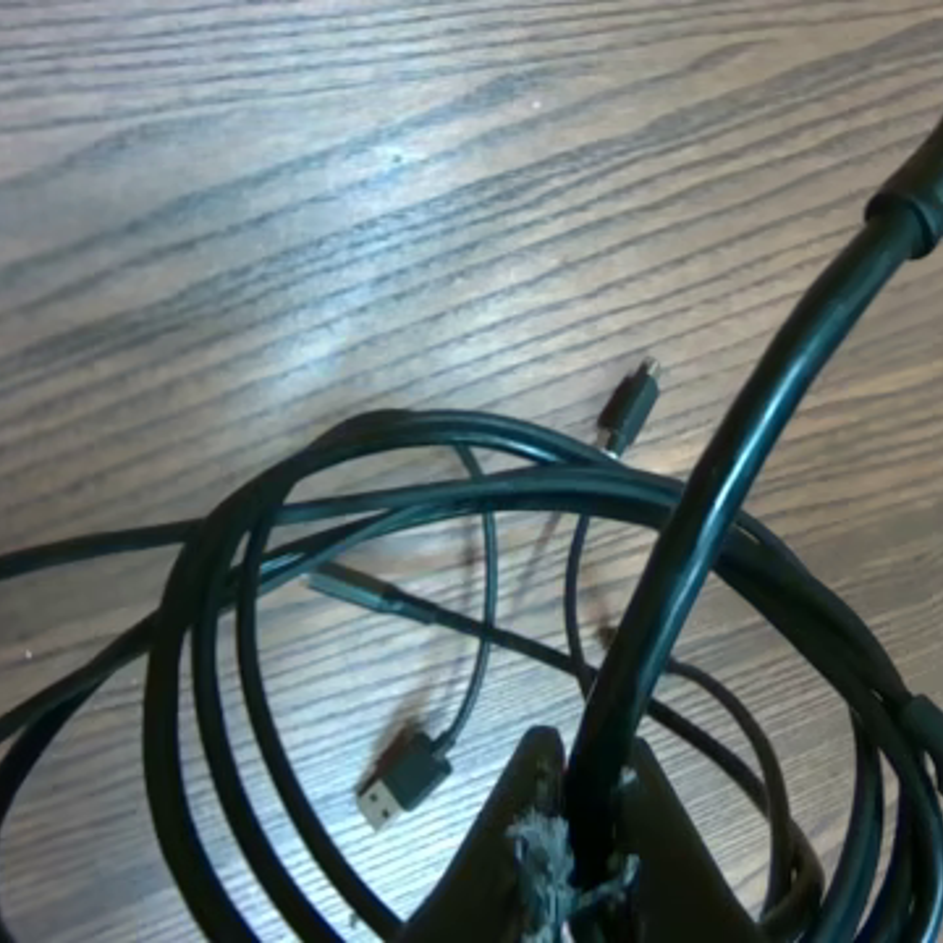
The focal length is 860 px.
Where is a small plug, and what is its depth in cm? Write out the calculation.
Location: (415, 768)
Edges: (365, 813), (433, 745)
Size in pixels = sqrt((433 - 365)**2 + (813 - 745)**2) = 96 px
Real size ~ 3.0 cm
Depth = focal length * real size / size in pixels = 860 * 3.0 / 96 = 26.9 cm
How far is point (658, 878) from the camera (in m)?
0.062
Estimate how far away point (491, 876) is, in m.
0.062
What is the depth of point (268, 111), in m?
0.224
